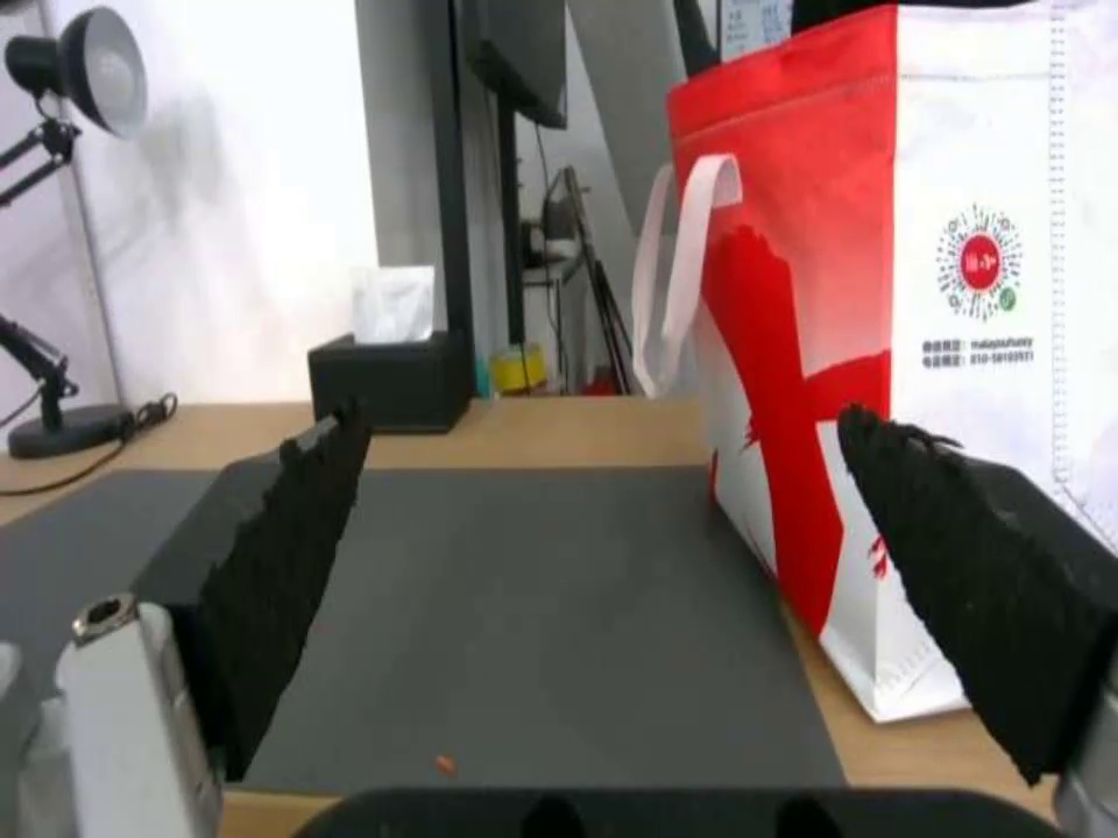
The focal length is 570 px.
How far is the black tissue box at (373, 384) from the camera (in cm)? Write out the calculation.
Actual size ≈ 23.5 cm
Edges: (311, 386), (474, 381)
Apparent size = sqrt((474 - 311)^2 + (386 - 381)^2) = 163 px
Depth = focal length * actual size / apparent size = 570 * 23.5 / 163 = 82.2 cm
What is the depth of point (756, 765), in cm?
30.4
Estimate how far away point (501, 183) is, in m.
1.491
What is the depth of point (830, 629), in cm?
34.3
